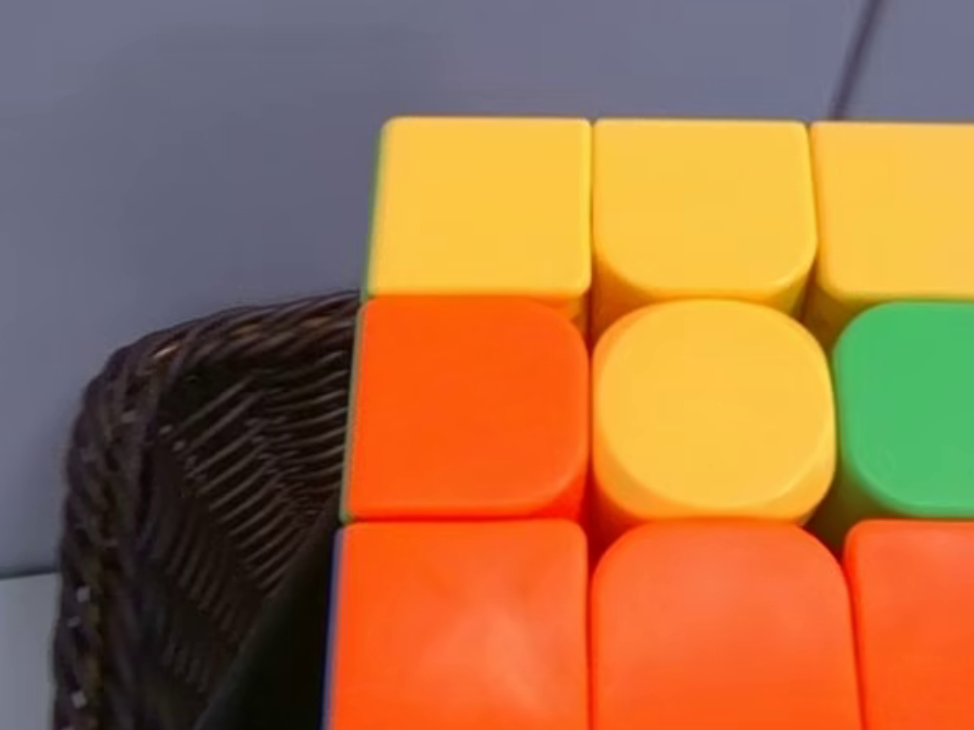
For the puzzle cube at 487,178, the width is 0.7 inches.
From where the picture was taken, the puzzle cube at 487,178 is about 3.6 inches away.
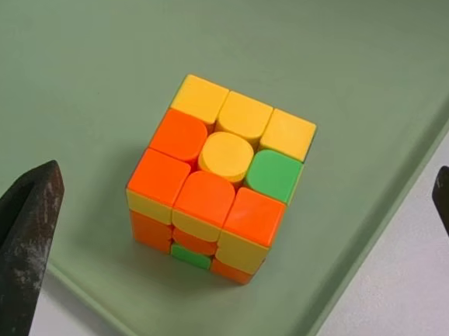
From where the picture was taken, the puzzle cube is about 7.0 inches away.
